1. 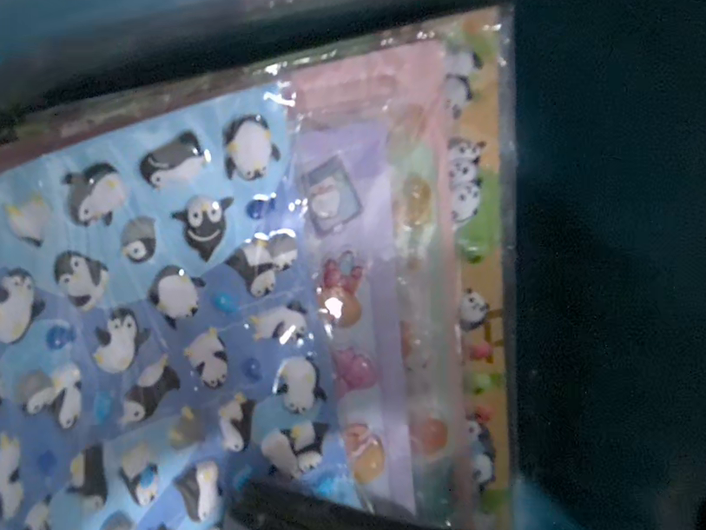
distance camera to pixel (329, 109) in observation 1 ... 0.108 meters.
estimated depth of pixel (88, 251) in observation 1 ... 0.090 meters.
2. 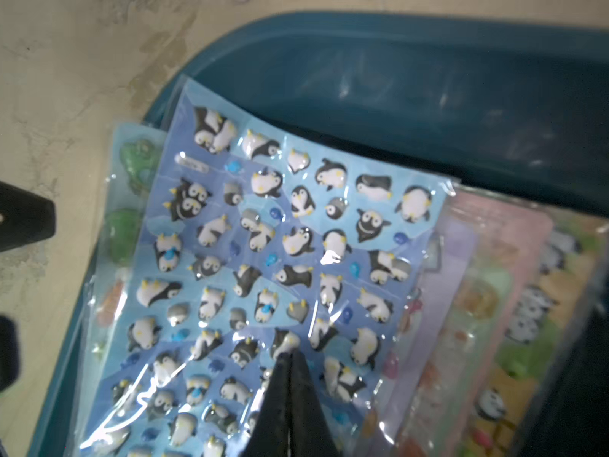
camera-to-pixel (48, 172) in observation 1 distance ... 0.083 meters.
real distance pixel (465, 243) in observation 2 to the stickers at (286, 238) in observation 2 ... 0.061 meters.
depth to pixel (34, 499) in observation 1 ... 0.081 meters.
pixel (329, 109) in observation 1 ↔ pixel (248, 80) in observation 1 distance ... 0.016 meters.
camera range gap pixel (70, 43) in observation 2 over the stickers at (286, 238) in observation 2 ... 0.111 meters.
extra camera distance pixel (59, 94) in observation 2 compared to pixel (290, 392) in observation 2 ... 0.136 meters.
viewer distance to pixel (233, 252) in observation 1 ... 0.107 meters.
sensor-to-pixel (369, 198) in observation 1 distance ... 0.119 meters.
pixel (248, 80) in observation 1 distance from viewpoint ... 0.099 meters.
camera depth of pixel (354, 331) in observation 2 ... 0.095 meters.
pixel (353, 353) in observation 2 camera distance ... 0.095 meters.
